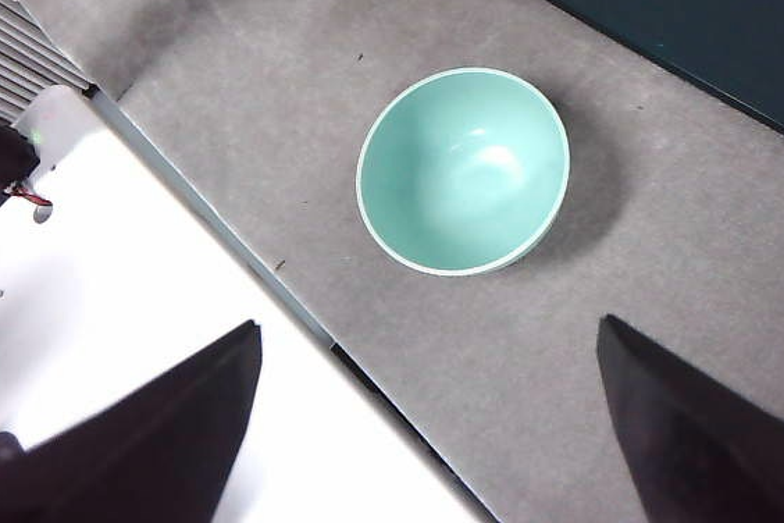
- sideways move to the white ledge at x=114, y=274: 22.7 cm left
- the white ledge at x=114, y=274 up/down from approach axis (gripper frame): 15.1 cm down
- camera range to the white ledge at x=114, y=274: 45.3 cm
